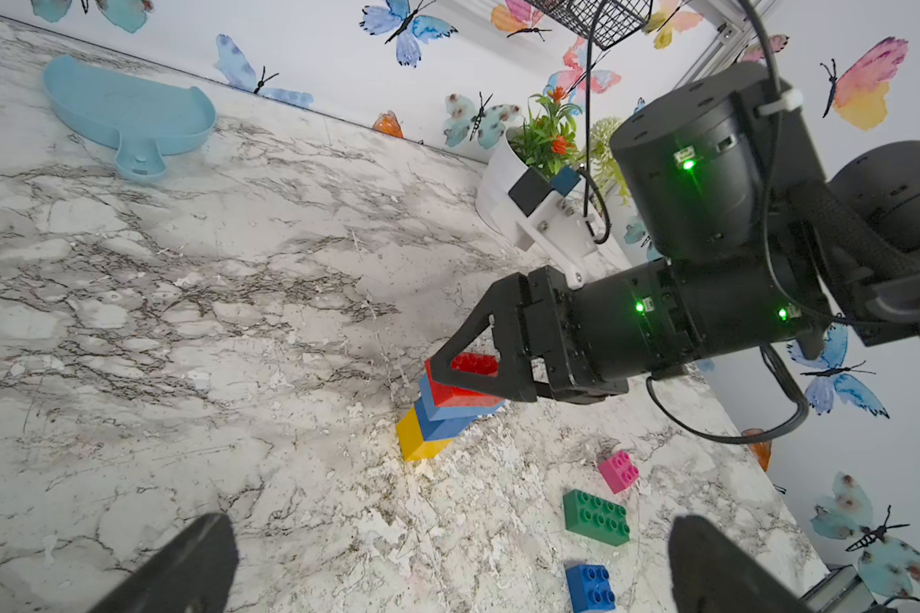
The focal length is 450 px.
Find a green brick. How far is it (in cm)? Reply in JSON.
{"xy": [596, 518], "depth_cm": 43.0}
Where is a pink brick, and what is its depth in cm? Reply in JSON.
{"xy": [618, 468], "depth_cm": 48.6}
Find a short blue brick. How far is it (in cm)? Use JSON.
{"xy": [439, 429], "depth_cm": 34.1}
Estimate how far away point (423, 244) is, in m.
0.587
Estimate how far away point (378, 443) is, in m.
0.390
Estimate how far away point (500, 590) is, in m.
0.364
